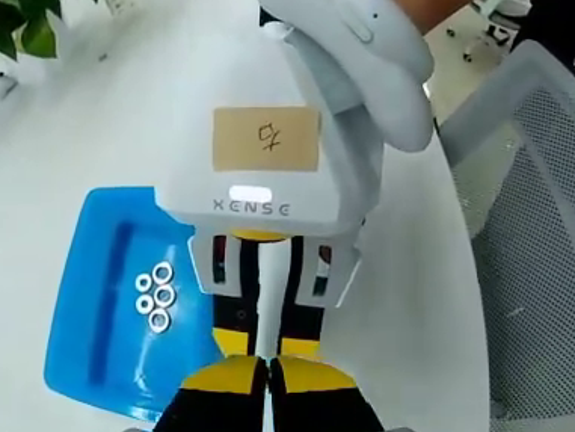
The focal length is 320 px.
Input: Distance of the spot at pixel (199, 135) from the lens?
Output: 7 cm
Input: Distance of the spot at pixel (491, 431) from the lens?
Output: 19 cm
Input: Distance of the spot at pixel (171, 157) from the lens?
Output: 7 cm
